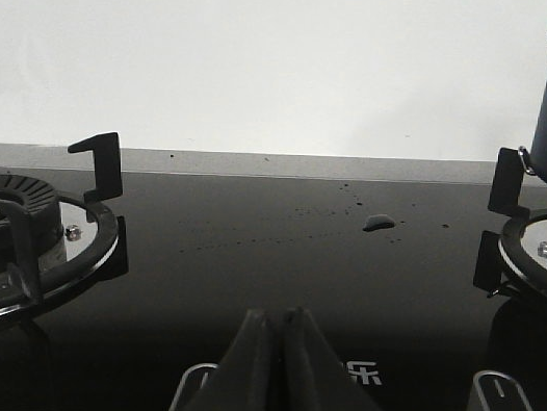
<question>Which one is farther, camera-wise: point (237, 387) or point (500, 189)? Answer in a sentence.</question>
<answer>That would be point (500, 189).</answer>
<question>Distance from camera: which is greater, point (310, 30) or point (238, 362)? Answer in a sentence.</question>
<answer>Point (310, 30) sits farther back.</answer>
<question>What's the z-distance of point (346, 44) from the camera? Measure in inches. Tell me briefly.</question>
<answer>Somewhere near 20.7 inches.</answer>
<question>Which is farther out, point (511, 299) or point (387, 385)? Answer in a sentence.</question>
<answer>It's point (511, 299).</answer>
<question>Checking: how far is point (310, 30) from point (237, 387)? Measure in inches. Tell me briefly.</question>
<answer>approx 19.2 inches</answer>
